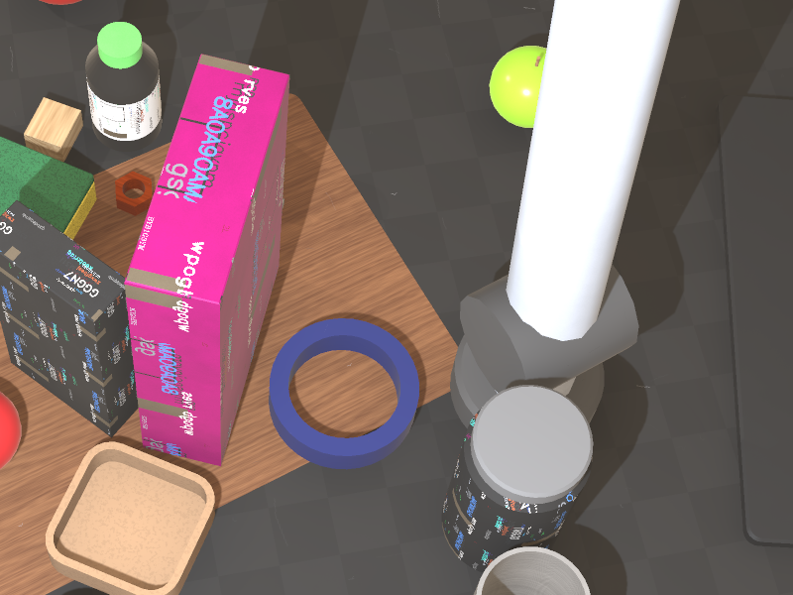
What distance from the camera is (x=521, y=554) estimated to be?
1065 mm

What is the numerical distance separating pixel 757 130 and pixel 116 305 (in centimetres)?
53.9

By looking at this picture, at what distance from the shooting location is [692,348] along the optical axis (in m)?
1.24

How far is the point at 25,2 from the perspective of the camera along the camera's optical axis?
52.13 inches

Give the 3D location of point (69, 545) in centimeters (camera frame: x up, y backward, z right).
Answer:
(-16.1, -113.2, -21.2)

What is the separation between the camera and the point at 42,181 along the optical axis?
121.8 cm

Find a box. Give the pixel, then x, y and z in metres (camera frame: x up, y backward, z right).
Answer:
(208, 258), at (0.022, -0.964, -0.104)

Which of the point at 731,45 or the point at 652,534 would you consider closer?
the point at 652,534

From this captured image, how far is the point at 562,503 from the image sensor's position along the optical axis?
40.95 inches

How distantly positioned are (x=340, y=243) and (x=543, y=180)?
0.32 m

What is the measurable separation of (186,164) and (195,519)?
0.894 ft

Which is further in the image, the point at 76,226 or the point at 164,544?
the point at 76,226

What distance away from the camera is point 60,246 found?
1.03 metres

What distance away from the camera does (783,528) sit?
3.845 feet

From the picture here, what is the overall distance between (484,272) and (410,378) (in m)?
0.11

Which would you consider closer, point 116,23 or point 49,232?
point 49,232

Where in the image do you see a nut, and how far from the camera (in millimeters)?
[131, 183], 1253 millimeters

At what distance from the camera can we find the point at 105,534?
1138mm

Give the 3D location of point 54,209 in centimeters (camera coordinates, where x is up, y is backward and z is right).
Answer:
(6.1, -120.9, -23.7)
